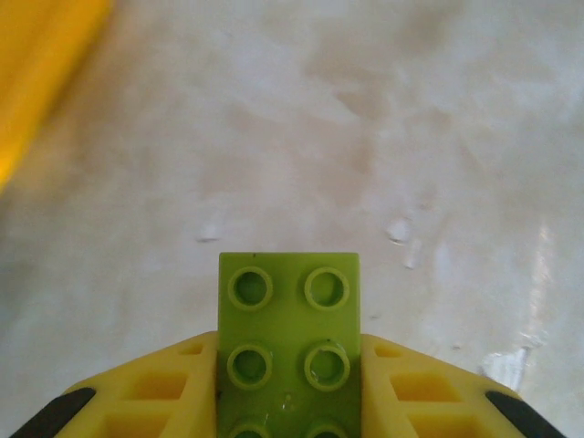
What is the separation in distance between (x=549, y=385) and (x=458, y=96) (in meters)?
0.106

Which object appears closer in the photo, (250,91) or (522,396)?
(522,396)

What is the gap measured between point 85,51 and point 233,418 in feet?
0.580

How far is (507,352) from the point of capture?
0.119 metres

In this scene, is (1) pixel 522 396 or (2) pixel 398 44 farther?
(2) pixel 398 44

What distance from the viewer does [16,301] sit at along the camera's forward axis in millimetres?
152

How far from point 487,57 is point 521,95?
0.066 feet

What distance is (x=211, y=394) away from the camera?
66mm

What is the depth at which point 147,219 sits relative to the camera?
0.149m

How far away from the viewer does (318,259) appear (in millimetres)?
80

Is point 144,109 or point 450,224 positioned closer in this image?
point 450,224

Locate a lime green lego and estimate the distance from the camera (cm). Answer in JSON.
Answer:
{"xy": [289, 329], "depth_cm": 7.9}

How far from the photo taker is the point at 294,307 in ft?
0.260

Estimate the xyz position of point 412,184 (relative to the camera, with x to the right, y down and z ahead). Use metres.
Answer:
(0.048, -0.014, 0.135)

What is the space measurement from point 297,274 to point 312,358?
1.8 centimetres

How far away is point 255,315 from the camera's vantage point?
0.080m

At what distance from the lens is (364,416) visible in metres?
0.066

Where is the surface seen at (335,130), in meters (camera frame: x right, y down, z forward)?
(0.020, -0.036, 0.143)
